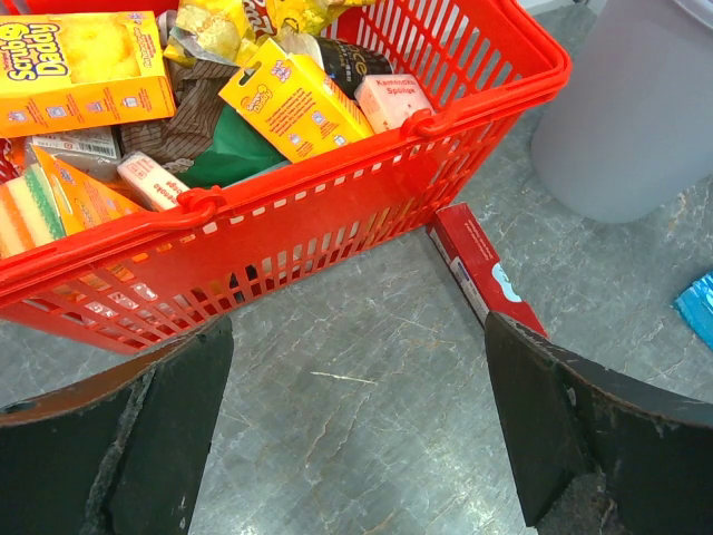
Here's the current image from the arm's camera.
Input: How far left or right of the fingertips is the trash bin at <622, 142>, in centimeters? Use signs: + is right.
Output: +28.1
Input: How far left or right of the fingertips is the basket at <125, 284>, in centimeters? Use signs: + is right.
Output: -15.7
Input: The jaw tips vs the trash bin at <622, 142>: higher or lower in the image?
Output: lower
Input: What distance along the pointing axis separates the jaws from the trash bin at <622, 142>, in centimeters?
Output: 32.1
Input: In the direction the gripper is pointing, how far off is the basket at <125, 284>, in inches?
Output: 3.9
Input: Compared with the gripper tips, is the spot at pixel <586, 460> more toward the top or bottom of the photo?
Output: bottom
